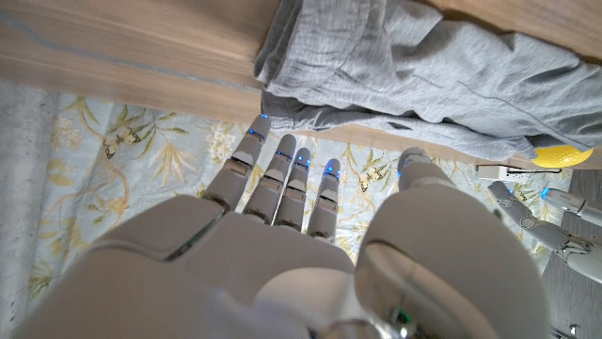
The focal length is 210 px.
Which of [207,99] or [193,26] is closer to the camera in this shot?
[193,26]

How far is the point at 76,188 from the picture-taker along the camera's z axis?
481 millimetres

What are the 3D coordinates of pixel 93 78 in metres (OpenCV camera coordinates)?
(-0.357, -0.153, 0.353)

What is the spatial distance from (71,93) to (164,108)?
0.184 meters

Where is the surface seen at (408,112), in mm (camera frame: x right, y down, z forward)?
(143, -82, 287)

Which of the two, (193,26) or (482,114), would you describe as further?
(482,114)

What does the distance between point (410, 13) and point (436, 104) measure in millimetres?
141

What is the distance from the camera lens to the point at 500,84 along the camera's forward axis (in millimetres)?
199

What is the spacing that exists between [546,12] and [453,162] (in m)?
0.730

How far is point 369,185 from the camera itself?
666 mm

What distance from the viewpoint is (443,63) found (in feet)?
0.525

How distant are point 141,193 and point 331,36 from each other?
1.894 ft

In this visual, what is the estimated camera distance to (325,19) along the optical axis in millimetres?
123

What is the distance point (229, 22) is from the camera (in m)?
0.180

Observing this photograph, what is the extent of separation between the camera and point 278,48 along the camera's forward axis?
17.9 cm

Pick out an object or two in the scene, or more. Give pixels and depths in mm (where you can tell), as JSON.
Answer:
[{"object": "ball", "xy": [562, 154]}, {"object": "shorts", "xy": [424, 76], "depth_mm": 181}]

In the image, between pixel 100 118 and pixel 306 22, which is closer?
pixel 306 22

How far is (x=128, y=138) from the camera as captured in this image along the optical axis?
50.5cm
